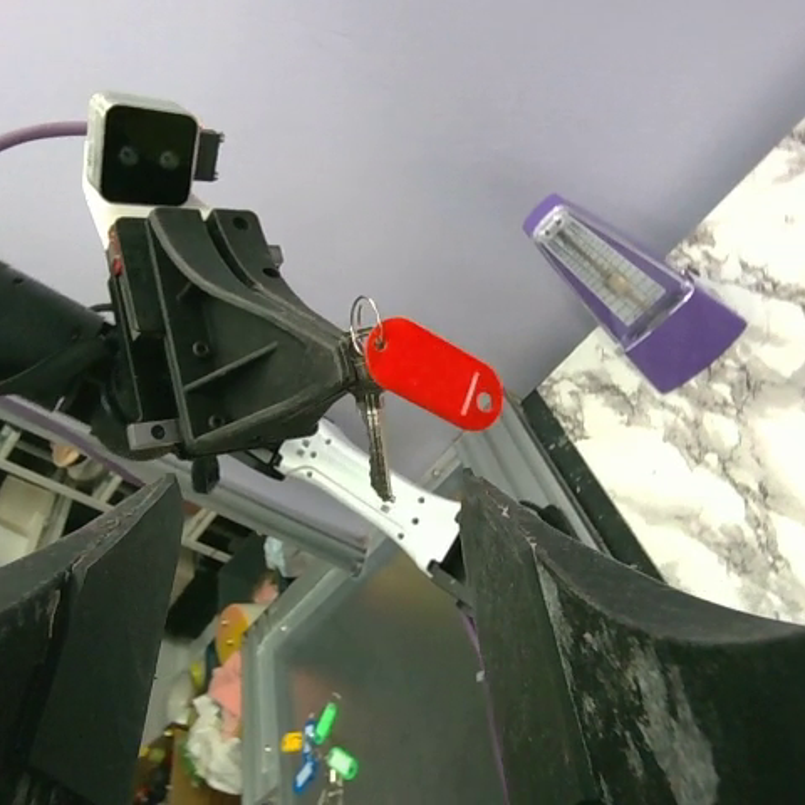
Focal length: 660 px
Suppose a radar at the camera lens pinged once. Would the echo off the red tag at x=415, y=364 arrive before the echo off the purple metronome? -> yes
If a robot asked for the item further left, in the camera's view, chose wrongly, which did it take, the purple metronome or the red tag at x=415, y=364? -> the purple metronome
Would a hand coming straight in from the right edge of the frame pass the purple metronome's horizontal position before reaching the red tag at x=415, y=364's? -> yes
